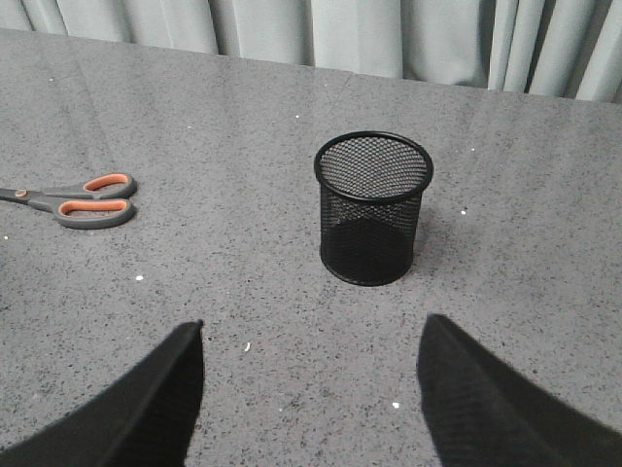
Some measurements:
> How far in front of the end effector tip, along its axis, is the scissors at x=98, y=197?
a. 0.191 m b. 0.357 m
b.
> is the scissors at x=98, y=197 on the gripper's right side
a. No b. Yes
a.
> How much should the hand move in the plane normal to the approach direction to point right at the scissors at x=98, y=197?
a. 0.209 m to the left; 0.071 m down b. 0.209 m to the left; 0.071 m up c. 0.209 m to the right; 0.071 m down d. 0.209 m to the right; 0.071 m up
a.
